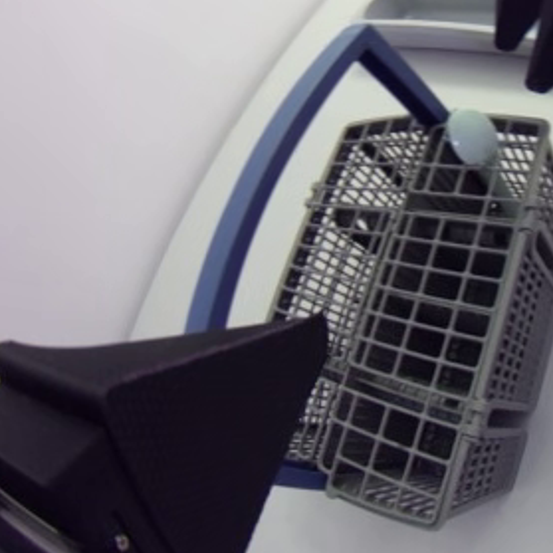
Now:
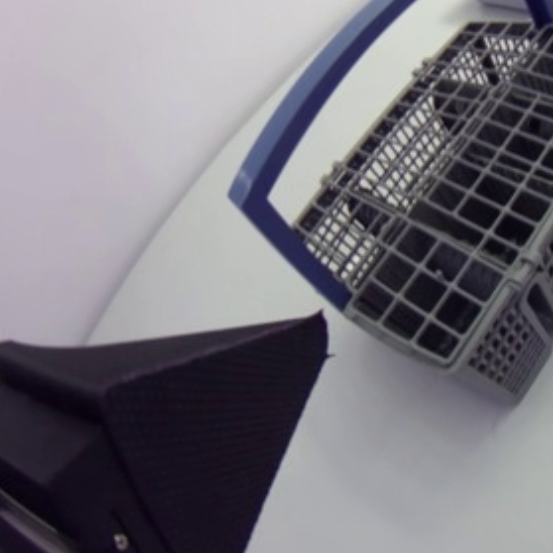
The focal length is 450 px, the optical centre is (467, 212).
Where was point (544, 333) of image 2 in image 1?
[514, 431]
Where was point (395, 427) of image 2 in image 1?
[398, 523]
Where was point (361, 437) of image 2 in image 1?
[369, 536]
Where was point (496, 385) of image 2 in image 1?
[485, 497]
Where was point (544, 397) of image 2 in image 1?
[533, 476]
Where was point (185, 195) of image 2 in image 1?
[139, 302]
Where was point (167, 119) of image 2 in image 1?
[102, 233]
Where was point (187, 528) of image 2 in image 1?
on the gripper
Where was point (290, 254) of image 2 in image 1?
hidden
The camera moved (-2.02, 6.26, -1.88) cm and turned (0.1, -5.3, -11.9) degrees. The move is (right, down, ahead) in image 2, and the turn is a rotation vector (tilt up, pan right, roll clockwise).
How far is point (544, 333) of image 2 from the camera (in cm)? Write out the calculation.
In image 1: (514, 431)
Lens distortion: too large to triangulate
Depth ≈ 26.2 cm
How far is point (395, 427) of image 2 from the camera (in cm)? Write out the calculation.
In image 1: (398, 523)
Lens distortion: too large to triangulate
Depth ≈ 29.6 cm
